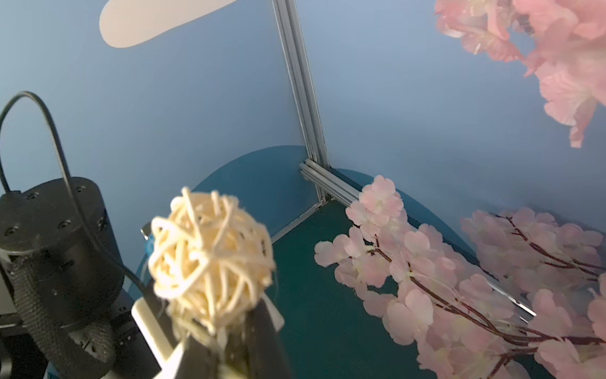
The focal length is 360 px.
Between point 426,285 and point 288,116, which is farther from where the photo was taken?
point 288,116

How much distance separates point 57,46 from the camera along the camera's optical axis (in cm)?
48.8

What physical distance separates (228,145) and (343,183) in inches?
10.77

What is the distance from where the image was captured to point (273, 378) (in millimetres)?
80

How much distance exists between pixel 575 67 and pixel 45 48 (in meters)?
0.625

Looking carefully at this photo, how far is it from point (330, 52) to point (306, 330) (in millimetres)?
492

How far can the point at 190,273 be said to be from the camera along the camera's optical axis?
0.285ft

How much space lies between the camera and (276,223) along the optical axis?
0.962 meters

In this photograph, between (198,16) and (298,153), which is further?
(298,153)

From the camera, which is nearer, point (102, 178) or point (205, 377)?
point (205, 377)

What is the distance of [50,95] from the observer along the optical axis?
51.1 cm

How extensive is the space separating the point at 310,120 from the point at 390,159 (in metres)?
0.227

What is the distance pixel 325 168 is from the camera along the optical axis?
0.949 meters

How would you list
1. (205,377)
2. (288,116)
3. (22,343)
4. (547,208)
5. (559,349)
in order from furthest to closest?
(288,116)
(547,208)
(559,349)
(22,343)
(205,377)

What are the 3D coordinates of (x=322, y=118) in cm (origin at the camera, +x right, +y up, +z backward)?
(4.0, 15.9, -86.3)

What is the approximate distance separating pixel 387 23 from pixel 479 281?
1.185 ft

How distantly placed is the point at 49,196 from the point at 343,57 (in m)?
0.585

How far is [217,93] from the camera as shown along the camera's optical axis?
71.2 centimetres

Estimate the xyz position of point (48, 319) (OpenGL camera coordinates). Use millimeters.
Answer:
(-140, -68, -186)

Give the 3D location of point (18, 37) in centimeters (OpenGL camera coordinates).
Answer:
(-43.6, 21.5, -44.9)

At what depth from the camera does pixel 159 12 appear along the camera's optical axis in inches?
22.45

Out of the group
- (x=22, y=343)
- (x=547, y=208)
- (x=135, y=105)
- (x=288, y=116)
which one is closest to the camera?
(x=22, y=343)

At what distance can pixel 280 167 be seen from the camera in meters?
0.903
